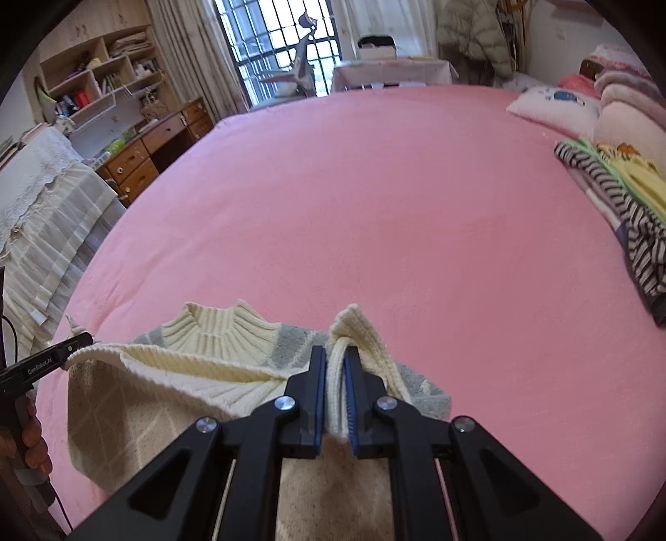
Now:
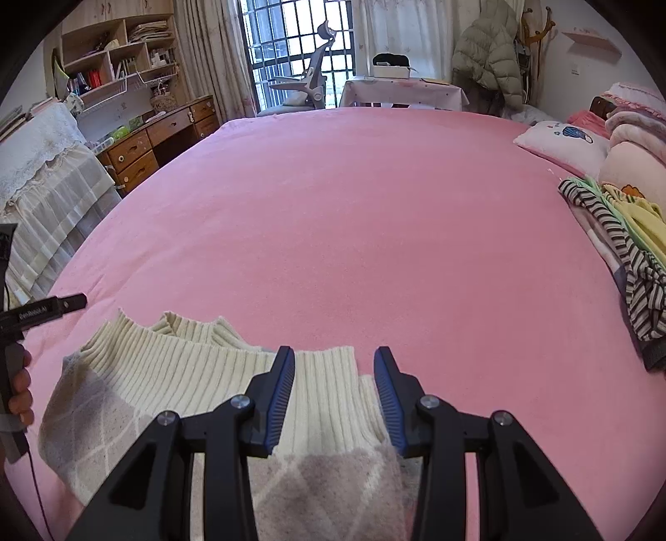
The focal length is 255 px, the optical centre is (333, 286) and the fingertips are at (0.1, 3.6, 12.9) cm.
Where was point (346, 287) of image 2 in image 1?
[355, 262]
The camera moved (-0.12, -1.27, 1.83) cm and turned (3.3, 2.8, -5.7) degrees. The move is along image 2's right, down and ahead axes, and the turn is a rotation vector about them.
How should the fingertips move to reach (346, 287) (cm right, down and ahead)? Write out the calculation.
In image 1: (355, 262)
Lens distortion: small
Without the rotation = (355, 262) rotated by (-3.3, -2.8, 5.7) degrees = (344, 278)
Disparity in y = 278 - 287 = -9 px, too small to triangulate
Depth ≈ 28.7 cm
Right of the camera = (x - centre x) · depth / focal length = (346 - 333) · 28.7 / 255 = 1.5 cm
Down from the camera = (y - centre y) · depth / focal length = (287 - 286) · 28.7 / 255 = 0.1 cm
Offset = (right, down, depth) - fingertips = (1.5, 0.1, 28.7) - (0.1, 3.6, 12.9) = (1.4, -3.5, 15.8) cm
Would the fingertips close on that exact spot? no
